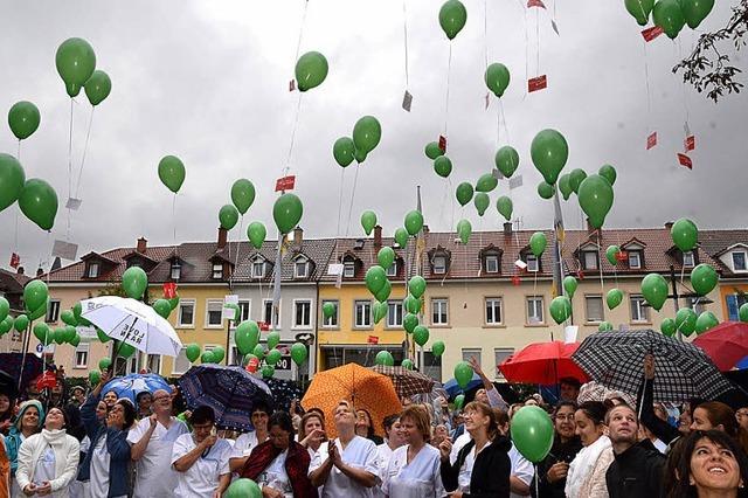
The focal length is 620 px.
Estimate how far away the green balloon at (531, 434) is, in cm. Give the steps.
Opposite edges: (533, 405), (533, 463)
Actual span ~ 34.3 cm
Apparent span = 463 - 405 = 58 px
Distance from the camera = focal length * actual span / apparent span = 620 * 34.3 / 58 = 366.7 cm
